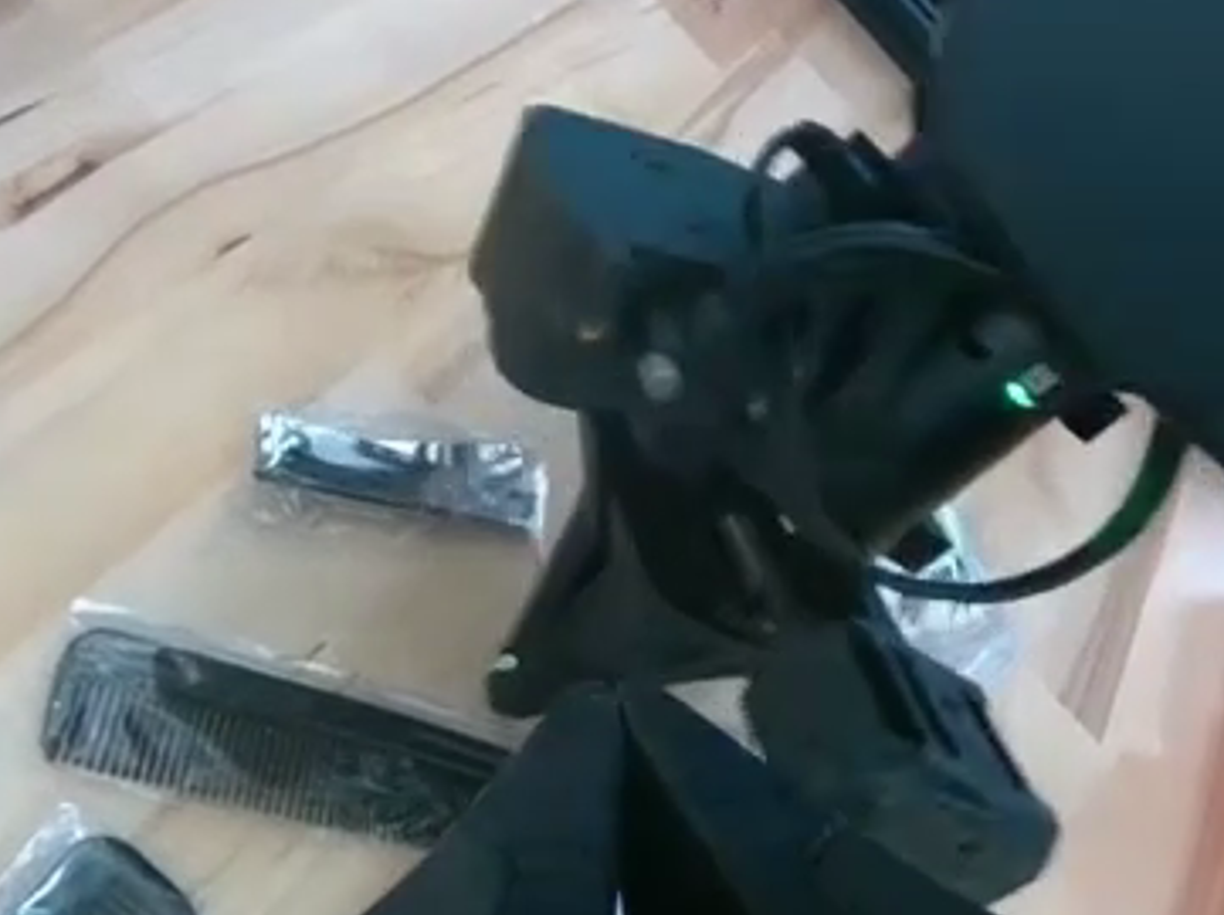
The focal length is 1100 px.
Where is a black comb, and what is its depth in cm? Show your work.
Position in the image: (171, 716)
Edge pixels: (256, 811), (289, 683)
Span in pixels = √((289 − 256)² + (811 − 683)²) = 132 px
Actual span ≈ 2.9 cm
Depth = focal length × actual span ÷ span in pixels = 1100 × 2.9 ÷ 132 = 24.2 cm
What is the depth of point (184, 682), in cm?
23.7
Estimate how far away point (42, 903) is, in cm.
20.8
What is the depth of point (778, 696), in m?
0.178
